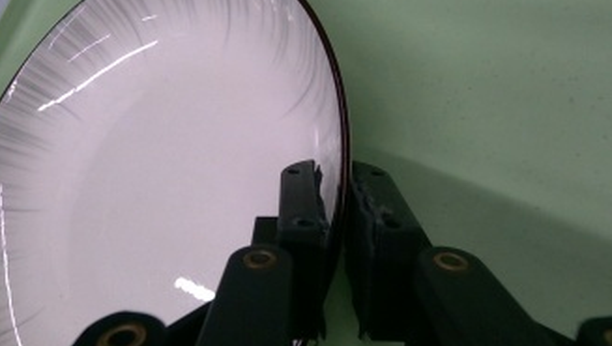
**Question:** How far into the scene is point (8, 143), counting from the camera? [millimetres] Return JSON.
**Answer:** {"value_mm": 177}

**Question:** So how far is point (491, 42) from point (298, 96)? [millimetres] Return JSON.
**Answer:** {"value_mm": 59}

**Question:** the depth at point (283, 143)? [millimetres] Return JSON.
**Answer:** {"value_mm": 125}

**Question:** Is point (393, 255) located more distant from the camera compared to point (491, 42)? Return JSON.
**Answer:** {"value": false}

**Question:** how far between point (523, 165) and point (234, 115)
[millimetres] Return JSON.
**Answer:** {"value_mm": 92}

